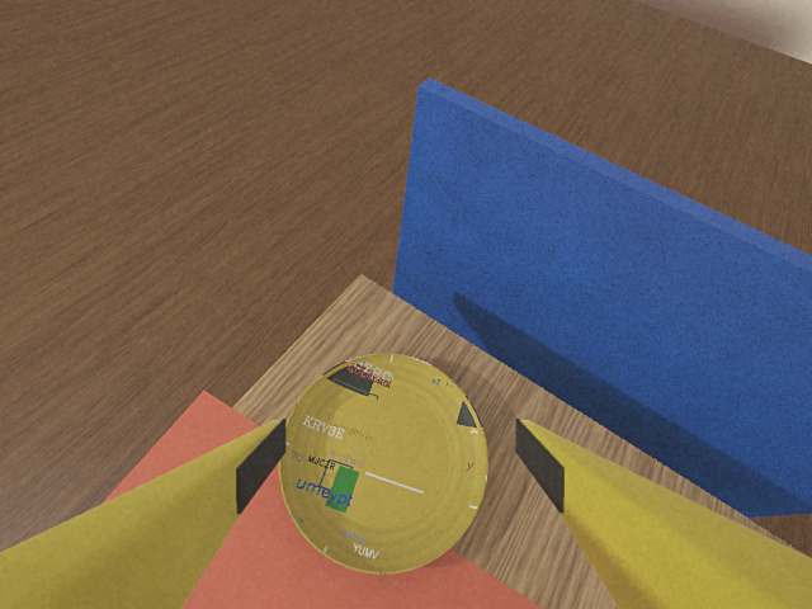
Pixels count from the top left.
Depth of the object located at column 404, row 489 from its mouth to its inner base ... 2 centimeters
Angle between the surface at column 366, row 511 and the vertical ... 90 deg
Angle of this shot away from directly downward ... 32 deg
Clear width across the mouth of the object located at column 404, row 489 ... 18 centimeters
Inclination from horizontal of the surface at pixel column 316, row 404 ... 28 deg
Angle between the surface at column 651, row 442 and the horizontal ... 90 deg
